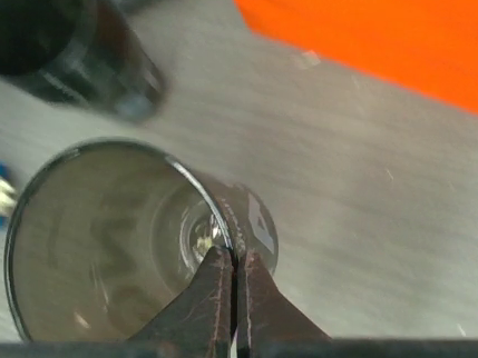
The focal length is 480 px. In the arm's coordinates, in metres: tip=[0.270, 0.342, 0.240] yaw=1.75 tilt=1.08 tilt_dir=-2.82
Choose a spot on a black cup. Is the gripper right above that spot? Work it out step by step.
Black cup: at (76, 70)
Where the gripper would land: (321, 282)
Error right in the picture: about -0.134 m
Error up in the picture: about 0.131 m
Picture right, in the arm's axes = (cos(yaw), sin(yaw)) = (cos(1.75), sin(1.75)) = (-0.178, 0.984)
Picture up, in the arm's axes = (-sin(yaw), cos(yaw)) = (-0.984, -0.178)
Move = error right * picture right + error up * picture up = -0.134 * (-0.178, 0.984) + 0.131 * (-0.984, -0.178) = (-0.105, -0.155) m
New position = tip + move = (0.270, 0.342) + (-0.105, -0.155) = (0.165, 0.187) m
Distance to move = sqrt((-0.105)^2 + (-0.155)^2) = 0.187 m
Lined up (within 0.02 m)? 0.187 >= 0.02, so no
